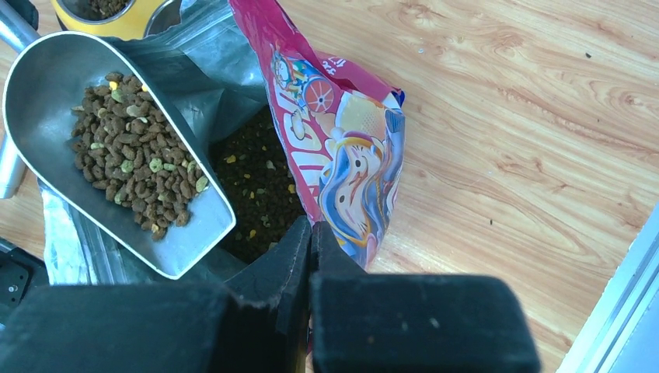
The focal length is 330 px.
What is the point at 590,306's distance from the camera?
412 mm

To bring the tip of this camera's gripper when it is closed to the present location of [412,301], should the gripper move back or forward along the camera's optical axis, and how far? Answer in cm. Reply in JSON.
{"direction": "back", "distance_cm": 11.7}

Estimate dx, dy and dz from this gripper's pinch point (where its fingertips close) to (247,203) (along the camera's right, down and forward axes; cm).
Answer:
(-9.0, 0.5, 25.7)

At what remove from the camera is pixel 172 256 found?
182mm

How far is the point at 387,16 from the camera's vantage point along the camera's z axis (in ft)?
1.40

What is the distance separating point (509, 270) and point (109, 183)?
44.1 cm

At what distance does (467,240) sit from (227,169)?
31.7 centimetres

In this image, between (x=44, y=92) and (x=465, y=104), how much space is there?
0.41m

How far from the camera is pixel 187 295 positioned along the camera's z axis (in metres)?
0.03

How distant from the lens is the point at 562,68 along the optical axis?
40.1cm

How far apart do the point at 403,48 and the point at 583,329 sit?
0.42 meters

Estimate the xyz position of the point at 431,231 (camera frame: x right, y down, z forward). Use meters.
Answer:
(0.137, 0.062, 0.433)

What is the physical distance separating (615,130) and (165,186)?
490 millimetres

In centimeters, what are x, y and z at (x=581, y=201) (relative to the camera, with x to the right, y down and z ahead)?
(31.5, 2.1, 40.6)

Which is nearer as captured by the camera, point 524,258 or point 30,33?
point 30,33

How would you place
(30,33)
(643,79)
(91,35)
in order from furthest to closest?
(643,79)
(30,33)
(91,35)

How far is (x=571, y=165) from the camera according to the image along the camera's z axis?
0.41 meters

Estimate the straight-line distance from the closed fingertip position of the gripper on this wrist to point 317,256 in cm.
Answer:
4.9

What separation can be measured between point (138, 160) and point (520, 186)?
0.42 metres

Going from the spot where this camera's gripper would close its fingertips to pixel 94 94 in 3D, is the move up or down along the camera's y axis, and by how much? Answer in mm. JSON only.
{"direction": "up", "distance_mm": 68}

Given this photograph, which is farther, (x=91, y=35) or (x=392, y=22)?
(x=392, y=22)

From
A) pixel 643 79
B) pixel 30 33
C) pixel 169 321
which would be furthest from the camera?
pixel 643 79

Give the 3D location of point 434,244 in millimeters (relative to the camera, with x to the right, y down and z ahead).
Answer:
(141, 78, 434)

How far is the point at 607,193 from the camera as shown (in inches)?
15.81

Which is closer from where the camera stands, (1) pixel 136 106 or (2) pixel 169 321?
(2) pixel 169 321

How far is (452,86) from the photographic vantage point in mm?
419

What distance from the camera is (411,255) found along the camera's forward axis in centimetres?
43.9
